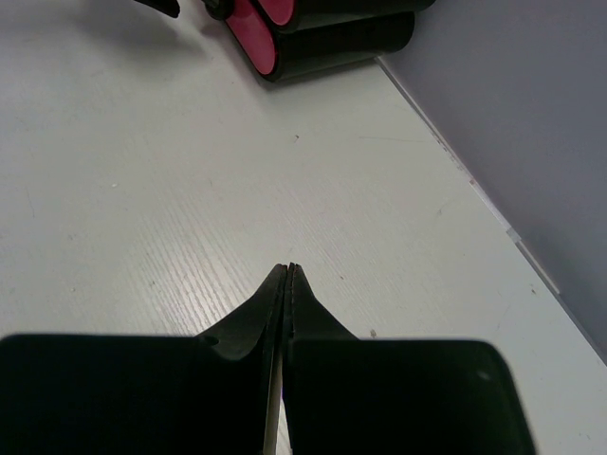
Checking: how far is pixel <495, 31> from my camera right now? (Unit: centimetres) In this image, the depth of pixel <495, 31> is roughly 37.7 centimetres.
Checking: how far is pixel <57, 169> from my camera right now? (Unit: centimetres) In this image, the depth of pixel <57, 169> is roughly 29.8 centimetres.
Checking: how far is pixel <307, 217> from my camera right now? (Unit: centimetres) In this image, the depth of pixel <307, 217> is roughly 35.3 centimetres.
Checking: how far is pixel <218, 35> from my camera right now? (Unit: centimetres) In this image, the depth of pixel <218, 35> is roughly 41.0 centimetres.
